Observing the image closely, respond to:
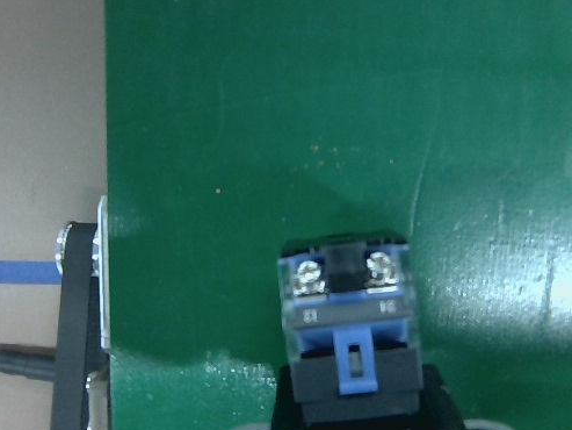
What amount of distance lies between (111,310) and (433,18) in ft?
0.42

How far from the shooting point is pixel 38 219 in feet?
0.77

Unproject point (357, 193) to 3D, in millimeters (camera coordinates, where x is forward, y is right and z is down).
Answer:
(160, 22, -6)

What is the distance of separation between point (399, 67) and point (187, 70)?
0.06m

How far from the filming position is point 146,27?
0.15 metres

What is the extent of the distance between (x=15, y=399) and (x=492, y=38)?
24.2 cm

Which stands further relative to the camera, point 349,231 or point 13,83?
point 13,83

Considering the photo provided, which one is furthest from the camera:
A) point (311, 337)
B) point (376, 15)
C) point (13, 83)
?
point (13, 83)

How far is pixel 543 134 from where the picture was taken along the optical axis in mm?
156

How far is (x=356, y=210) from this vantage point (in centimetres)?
16.1

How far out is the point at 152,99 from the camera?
0.16m

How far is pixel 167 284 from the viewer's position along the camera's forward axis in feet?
0.54

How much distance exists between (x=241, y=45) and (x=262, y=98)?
0.02 m

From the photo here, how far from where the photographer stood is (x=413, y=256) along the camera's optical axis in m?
0.16

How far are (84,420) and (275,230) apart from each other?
0.312ft

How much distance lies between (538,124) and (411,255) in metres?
0.05

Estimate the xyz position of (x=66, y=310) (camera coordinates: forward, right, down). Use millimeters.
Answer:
(192, -76, 33)

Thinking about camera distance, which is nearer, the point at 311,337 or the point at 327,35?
the point at 311,337

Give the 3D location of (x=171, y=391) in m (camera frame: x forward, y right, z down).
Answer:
(0.169, -0.035, 0.054)

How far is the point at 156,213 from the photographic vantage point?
16.1cm

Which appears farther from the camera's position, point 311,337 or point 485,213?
point 485,213

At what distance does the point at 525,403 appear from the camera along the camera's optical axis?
0.550 feet

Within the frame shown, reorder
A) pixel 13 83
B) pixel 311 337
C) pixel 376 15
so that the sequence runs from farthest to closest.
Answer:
pixel 13 83 > pixel 376 15 > pixel 311 337
